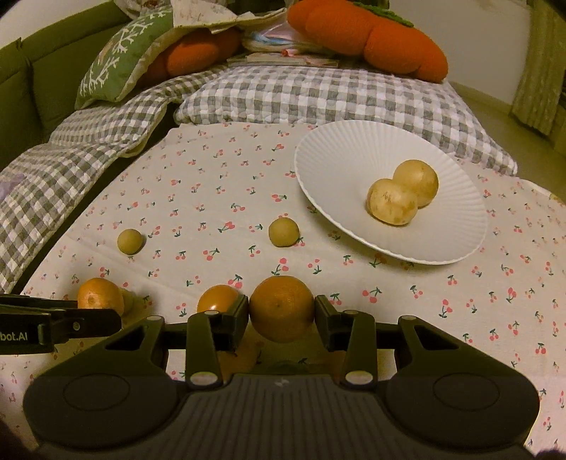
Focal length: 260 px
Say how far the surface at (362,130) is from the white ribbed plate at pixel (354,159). Estimated: 4.9 cm.
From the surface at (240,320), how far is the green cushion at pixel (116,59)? Somewhere around 61.1 cm.
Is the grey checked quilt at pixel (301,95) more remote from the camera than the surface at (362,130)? yes
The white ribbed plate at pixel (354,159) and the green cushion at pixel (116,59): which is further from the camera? It's the green cushion.
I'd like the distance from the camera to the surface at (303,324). 13.3 cm from the camera.
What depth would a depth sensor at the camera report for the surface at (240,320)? Maybe 11.5 cm.
